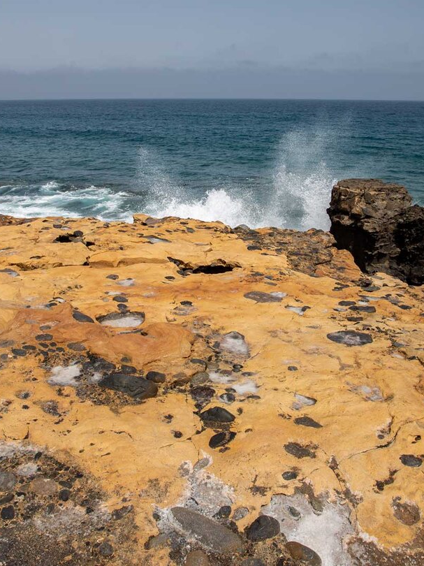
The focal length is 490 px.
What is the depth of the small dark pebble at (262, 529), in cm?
259.8
